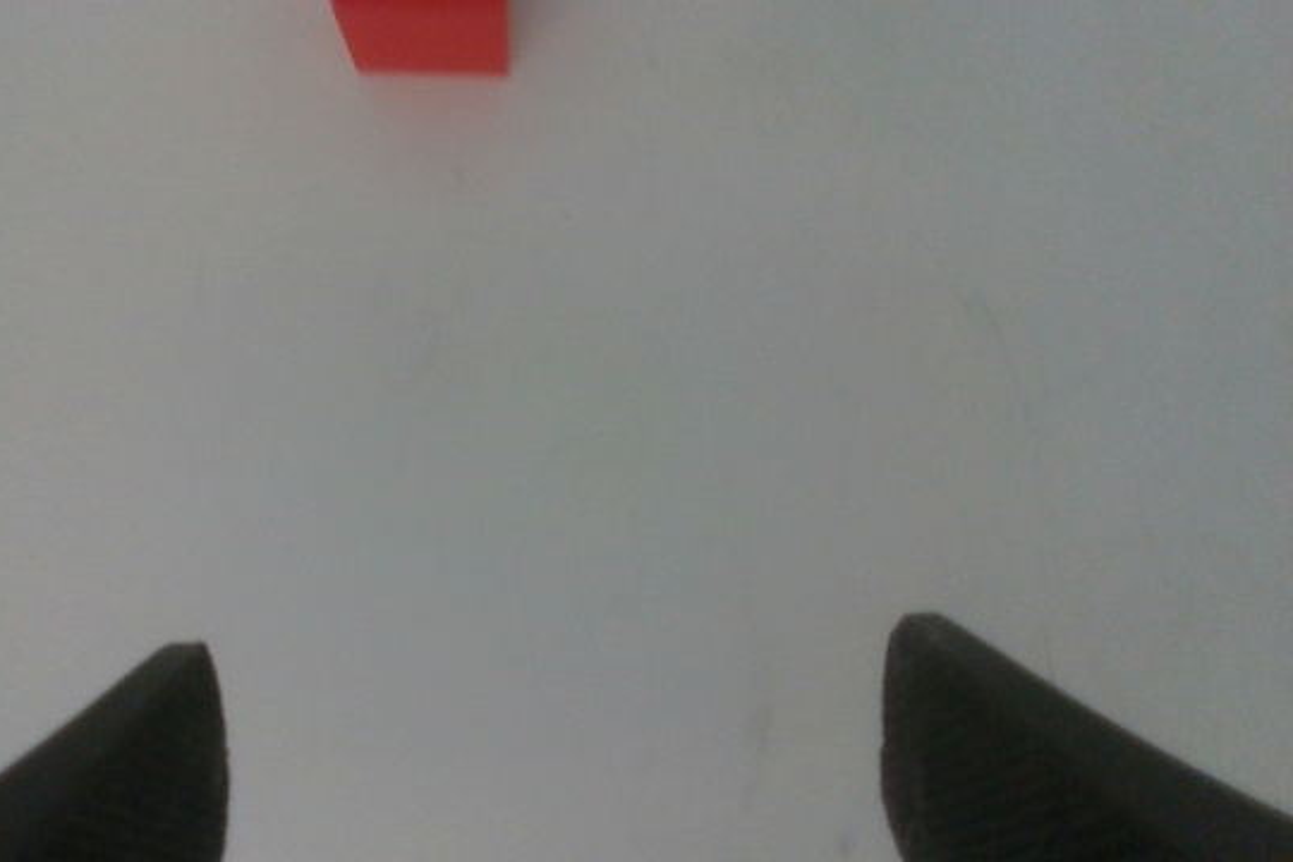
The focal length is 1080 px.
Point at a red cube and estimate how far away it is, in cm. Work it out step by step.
Location: (408, 34)
Endpoints: (345, 37), (506, 37)
Size in the image = 506 − 345 = 161 px
Real size ≈ 4.8 cm
Distance = focal length × real size / size in the image = 1080 × 4.8 / 161 = 32.2 cm
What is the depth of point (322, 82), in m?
0.355
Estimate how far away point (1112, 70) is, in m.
0.355
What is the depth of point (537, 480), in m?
0.348
